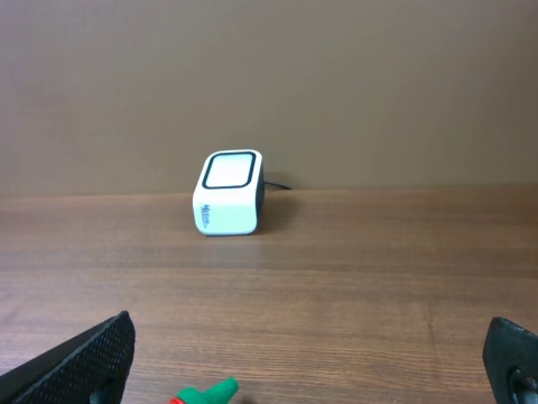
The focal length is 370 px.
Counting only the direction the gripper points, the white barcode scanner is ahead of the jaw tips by 0.38 m.
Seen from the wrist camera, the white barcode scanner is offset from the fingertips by 0.11 m left.
